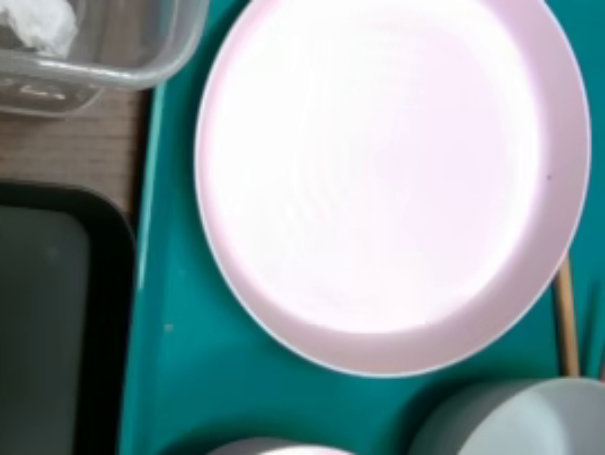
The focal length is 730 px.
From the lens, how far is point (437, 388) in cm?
36.7

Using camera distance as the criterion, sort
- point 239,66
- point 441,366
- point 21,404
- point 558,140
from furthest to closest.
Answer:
point 558,140, point 441,366, point 239,66, point 21,404

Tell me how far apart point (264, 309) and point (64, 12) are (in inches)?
5.68

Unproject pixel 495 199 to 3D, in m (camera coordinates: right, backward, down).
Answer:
(0.087, -0.372, -0.012)

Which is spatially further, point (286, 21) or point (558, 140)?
point (558, 140)

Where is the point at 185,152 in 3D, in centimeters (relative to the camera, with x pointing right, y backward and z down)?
(-4.9, -30.8, -3.2)

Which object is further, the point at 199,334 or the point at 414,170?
the point at 414,170

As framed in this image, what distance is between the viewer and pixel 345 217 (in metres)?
0.339

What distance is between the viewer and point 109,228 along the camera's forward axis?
0.285m

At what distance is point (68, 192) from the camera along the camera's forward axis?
0.904 ft

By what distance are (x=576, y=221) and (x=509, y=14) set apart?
0.098 metres

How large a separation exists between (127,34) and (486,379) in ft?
0.772

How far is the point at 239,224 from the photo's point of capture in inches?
12.41

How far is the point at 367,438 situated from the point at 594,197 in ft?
0.539

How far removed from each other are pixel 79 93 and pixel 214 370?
131 millimetres

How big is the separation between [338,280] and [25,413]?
0.491ft

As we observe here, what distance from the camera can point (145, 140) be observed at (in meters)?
0.305

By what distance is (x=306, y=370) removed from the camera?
33.7cm

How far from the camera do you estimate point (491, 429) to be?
374mm

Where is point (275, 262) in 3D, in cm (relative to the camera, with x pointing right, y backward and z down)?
(-1.3, -32.4, 1.5)

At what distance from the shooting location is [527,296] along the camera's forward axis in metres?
0.363

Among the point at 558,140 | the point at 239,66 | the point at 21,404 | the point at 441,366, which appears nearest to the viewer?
the point at 21,404
